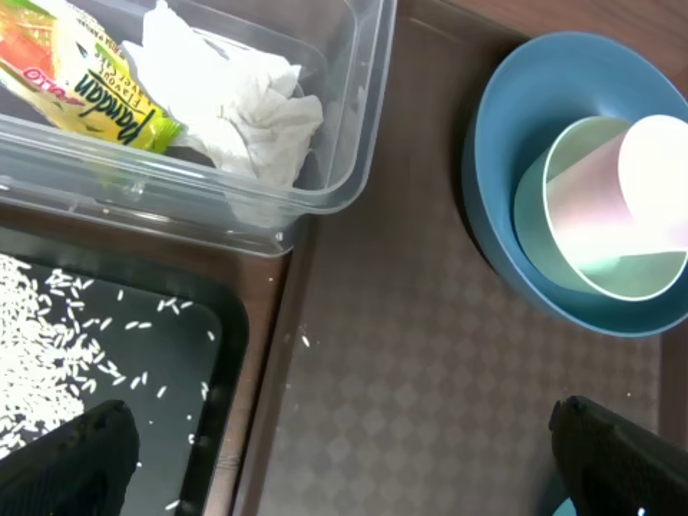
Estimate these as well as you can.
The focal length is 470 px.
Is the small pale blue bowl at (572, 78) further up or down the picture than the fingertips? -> up
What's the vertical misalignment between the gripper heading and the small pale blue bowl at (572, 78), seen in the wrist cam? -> up: 43 mm
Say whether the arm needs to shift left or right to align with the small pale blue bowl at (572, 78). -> right
